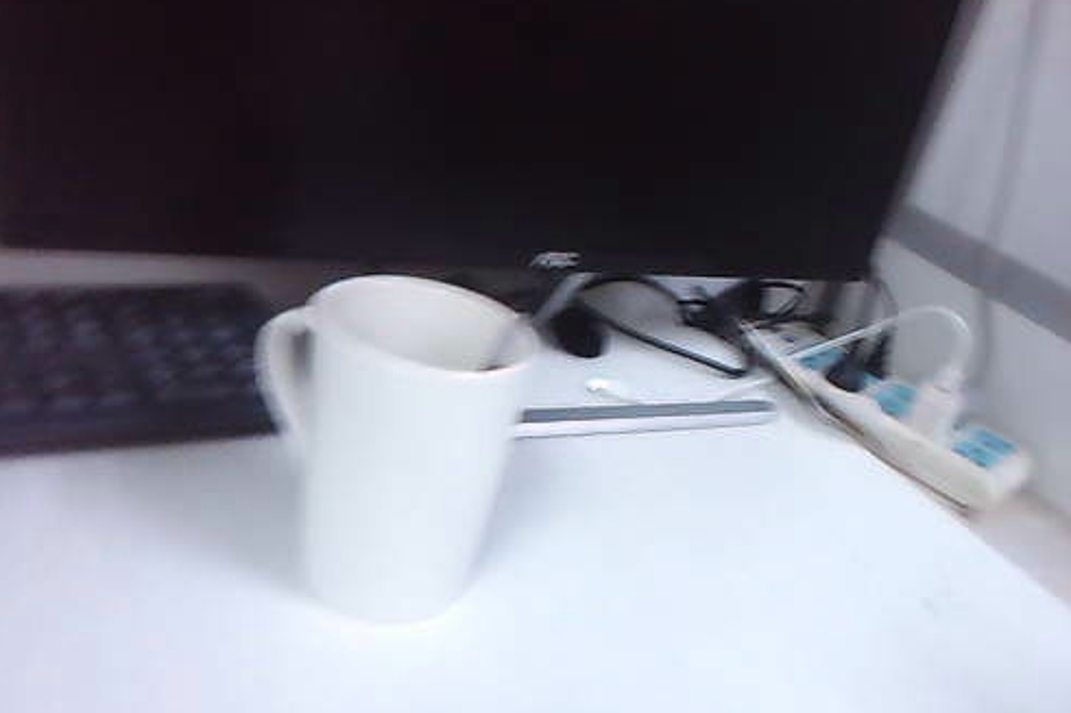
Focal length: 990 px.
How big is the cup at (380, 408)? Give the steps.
True size: about 13.8 cm
Edge pixels: (322, 604), (420, 278)
Apparent size = sqrt((420 - 322)^2 + (604 - 278)^2) = 340 px
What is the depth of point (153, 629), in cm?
37.0
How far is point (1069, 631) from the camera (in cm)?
56.6
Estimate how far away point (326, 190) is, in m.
0.481
